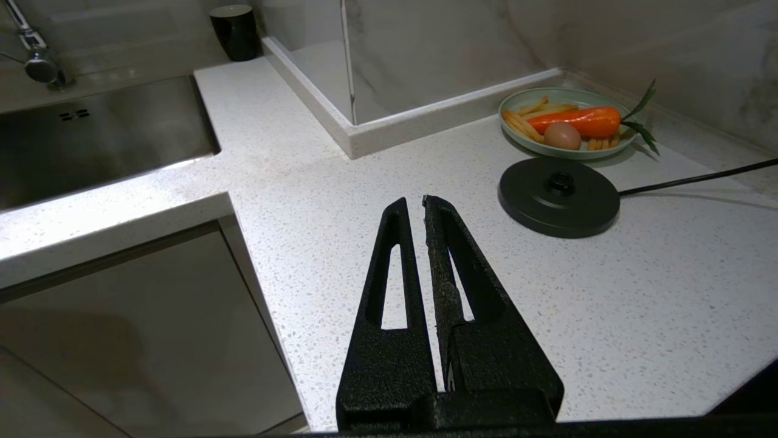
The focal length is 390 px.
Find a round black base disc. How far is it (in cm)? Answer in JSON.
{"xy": [557, 195], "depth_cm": 45.8}
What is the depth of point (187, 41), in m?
0.880
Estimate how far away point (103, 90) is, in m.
0.782
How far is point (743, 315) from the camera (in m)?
0.348
